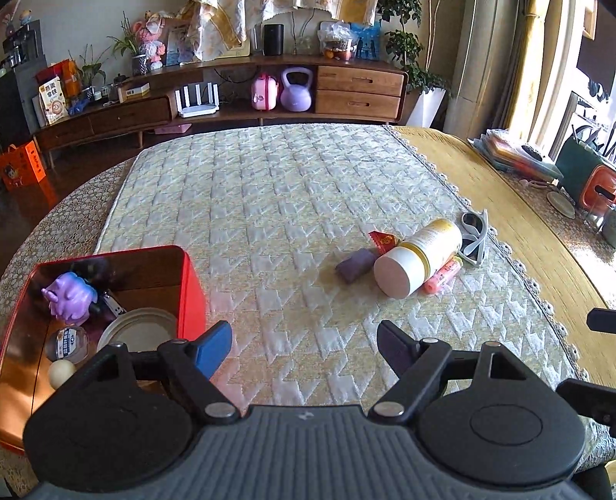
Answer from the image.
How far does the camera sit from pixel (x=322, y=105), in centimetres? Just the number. 146.8
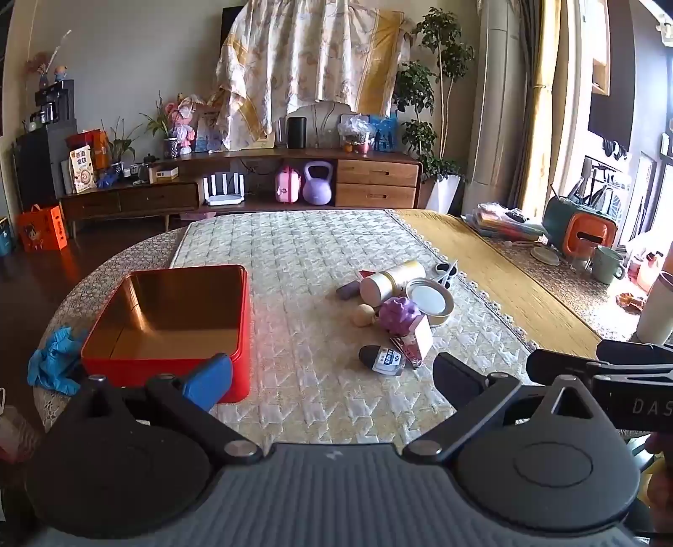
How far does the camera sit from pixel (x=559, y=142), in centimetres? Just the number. 140.8
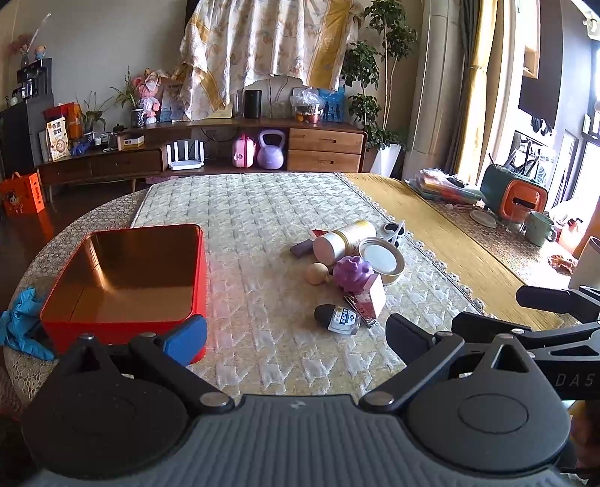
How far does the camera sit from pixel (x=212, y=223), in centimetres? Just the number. 50.2
